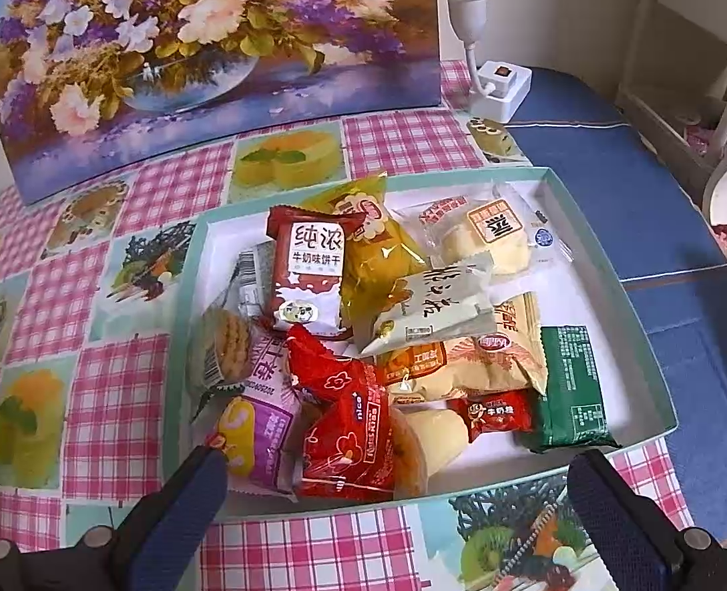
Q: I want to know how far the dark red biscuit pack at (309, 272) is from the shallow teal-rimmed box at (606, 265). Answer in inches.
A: 7.9
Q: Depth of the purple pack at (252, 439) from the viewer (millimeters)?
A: 189
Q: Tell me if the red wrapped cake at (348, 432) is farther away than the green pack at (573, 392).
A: no
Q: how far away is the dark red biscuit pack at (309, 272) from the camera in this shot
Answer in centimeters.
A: 23.3
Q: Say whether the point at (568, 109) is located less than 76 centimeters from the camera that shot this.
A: yes
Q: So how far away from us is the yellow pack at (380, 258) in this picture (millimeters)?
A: 251
